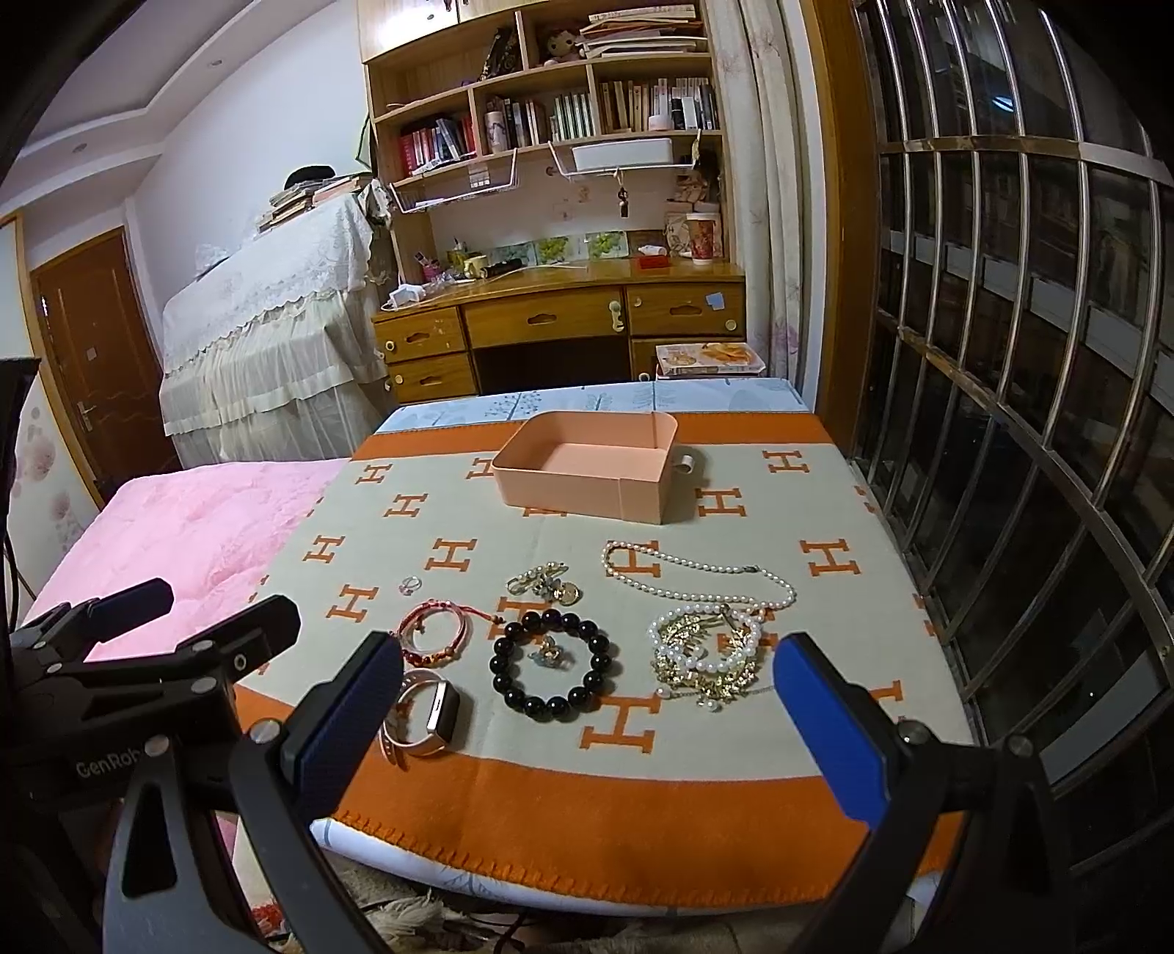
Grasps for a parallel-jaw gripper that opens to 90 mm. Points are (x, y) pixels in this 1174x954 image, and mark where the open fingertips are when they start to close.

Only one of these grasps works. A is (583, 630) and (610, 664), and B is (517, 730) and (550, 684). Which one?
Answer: B

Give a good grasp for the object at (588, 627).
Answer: [[572, 655], [620, 637]]

